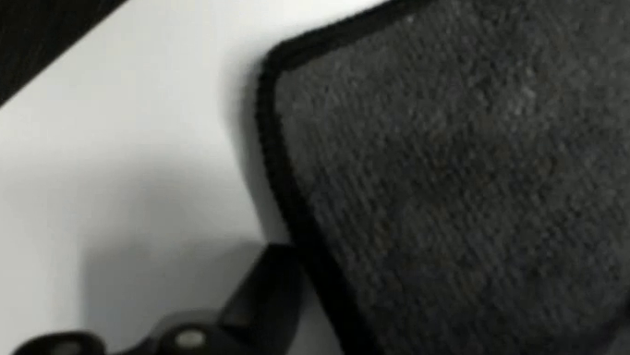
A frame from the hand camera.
What's farther from the viewpoint: pixel (122,104) or pixel (85,335)?
Pixel (122,104) is further.
Guess how far the towel seen at (522,126) is from the lens. No need to be exact.
About 15 centimeters.
For the log: distance between pixel (85,335) and the towel seen at (522,126)? No need to be exact.
My estimate is 10 centimeters.
If I'm looking through this camera, how far away is pixel (534,285)? No need to be exact.
I'd estimate 15 centimeters.
